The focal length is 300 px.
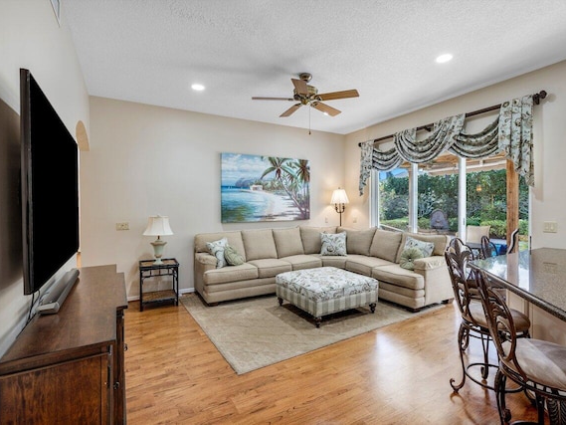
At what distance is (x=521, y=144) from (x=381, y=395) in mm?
3106

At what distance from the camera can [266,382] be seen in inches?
90.5

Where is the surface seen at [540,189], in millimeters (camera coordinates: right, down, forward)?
(2821, -250, 3167)

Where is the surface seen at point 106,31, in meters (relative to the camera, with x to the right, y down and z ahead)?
(-1.48, -1.53, 2.62)

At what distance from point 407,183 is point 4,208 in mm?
5105

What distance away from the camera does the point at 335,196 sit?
19.3ft

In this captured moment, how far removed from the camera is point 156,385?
2316 millimetres

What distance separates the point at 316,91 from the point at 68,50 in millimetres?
2270

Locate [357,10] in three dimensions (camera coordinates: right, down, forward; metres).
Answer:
(0.57, -1.53, 2.26)

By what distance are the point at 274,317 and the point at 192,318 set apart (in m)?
0.98

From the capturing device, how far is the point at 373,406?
199cm

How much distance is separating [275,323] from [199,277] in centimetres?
155

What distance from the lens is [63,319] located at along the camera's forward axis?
51.2 inches

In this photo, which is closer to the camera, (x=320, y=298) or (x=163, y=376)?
(x=163, y=376)

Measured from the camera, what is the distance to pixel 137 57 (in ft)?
10.1

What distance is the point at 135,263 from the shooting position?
14.4 ft

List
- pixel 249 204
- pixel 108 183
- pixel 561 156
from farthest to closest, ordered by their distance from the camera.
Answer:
1. pixel 249 204
2. pixel 108 183
3. pixel 561 156

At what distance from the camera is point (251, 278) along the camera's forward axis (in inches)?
167

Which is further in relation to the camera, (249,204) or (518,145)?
(249,204)

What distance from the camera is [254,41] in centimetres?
271

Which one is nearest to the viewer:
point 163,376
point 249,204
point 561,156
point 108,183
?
point 163,376

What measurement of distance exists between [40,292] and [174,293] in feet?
9.00

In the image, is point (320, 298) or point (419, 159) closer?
point (320, 298)
